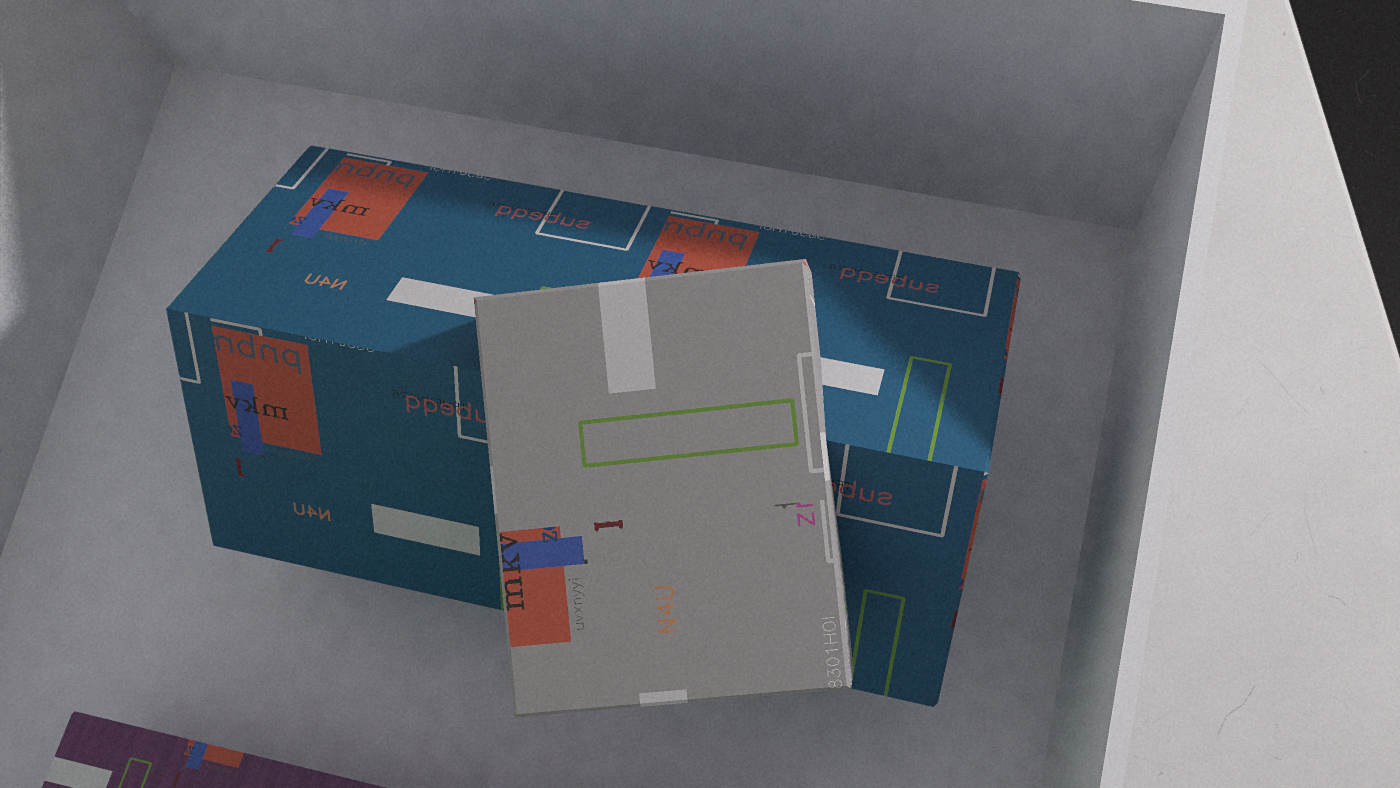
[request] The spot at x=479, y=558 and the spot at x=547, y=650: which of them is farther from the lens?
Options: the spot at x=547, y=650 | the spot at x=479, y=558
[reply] the spot at x=479, y=558
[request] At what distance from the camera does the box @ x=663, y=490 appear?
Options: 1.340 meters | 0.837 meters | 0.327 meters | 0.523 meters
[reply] 0.327 meters
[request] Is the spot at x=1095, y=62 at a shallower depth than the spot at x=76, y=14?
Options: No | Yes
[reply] Yes
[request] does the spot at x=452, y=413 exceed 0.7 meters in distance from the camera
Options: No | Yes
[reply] No
